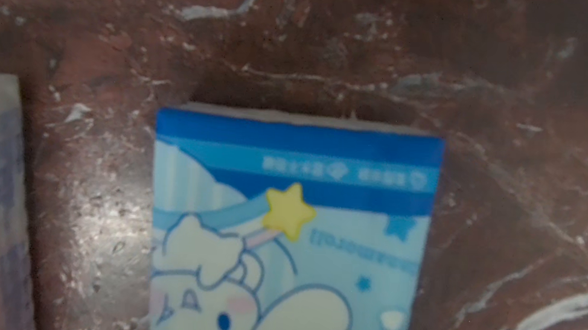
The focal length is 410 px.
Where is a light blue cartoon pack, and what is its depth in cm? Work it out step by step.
Position in the image: (293, 203)
Edges: (150, 299), (409, 312)
Size in pixels = sqrt((409 - 150)**2 + (312 - 299)**2) = 259 px
True size ~ 4.6 cm
Depth = focal length * true size / size in pixels = 410 * 4.6 / 259 = 7.3 cm
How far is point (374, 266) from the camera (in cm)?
7.1
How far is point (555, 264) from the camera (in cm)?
10.7
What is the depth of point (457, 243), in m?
0.11
